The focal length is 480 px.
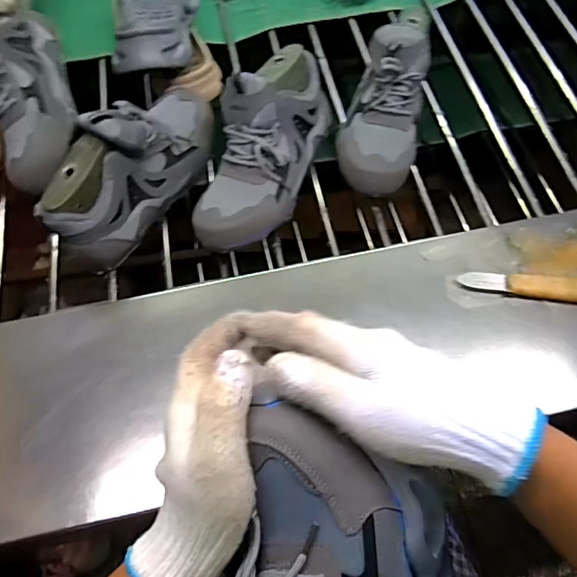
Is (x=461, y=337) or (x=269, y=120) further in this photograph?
(x=269, y=120)

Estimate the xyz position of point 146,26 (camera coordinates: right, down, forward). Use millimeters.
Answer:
(-190, -347, 695)

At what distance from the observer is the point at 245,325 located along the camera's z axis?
0.328 metres

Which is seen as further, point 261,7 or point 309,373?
point 261,7

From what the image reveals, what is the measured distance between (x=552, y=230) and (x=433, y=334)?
0.213m

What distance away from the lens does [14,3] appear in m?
0.721

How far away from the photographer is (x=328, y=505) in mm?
268

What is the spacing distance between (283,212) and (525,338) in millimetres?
318

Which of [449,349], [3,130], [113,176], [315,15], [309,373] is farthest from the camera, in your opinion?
[315,15]

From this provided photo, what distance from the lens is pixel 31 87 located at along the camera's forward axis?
67.8cm

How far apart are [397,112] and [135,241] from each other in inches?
14.68

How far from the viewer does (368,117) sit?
2.162 ft

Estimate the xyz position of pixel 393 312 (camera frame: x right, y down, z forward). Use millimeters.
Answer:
(117, 28, 532)

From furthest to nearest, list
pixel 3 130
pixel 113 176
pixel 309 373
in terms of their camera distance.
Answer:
pixel 3 130
pixel 113 176
pixel 309 373

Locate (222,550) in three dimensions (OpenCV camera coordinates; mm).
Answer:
(-39, 154, 271)

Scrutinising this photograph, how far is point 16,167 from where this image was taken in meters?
0.657

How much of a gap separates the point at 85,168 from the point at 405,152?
0.386 metres

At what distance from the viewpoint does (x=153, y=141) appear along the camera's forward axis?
62.0 centimetres

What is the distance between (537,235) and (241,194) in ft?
1.175

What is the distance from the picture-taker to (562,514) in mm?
258

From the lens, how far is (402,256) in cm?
56.5

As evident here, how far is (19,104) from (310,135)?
0.384 metres

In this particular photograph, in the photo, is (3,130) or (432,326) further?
(3,130)
